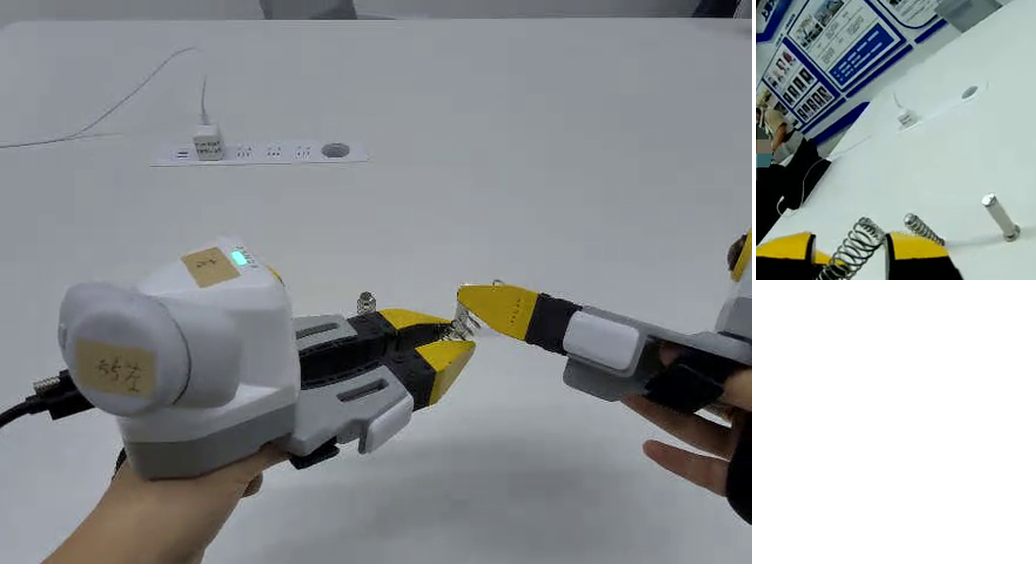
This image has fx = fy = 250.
| the bare pin @ (1000, 217) distance from lens | 0.187 m |
| the point at (889, 147) distance from lens | 0.606 m |
| the point at (863, 278) distance from lens | 0.289 m |
| the point at (855, 178) distance from lens | 0.601 m |
| the point at (812, 120) distance from lens | 3.827 m |
| the point at (958, 6) distance from lens | 1.297 m |
